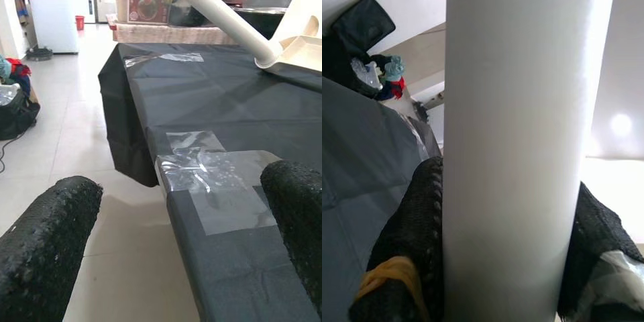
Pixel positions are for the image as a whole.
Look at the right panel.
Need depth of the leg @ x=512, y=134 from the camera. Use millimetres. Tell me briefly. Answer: Looking through the camera, the leg @ x=512, y=134 is about 53 mm away.
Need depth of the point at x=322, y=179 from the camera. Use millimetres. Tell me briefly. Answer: Looking through the camera, the point at x=322, y=179 is about 222 mm away.
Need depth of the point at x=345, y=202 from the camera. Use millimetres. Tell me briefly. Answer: Looking through the camera, the point at x=345, y=202 is about 242 mm away.
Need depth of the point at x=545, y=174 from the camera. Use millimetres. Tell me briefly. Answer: Looking through the camera, the point at x=545, y=174 is about 55 mm away.
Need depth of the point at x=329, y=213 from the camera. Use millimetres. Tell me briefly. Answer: Looking through the camera, the point at x=329, y=213 is about 215 mm away.
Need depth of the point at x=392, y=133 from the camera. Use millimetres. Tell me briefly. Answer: Looking through the camera, the point at x=392, y=133 is about 426 mm away.
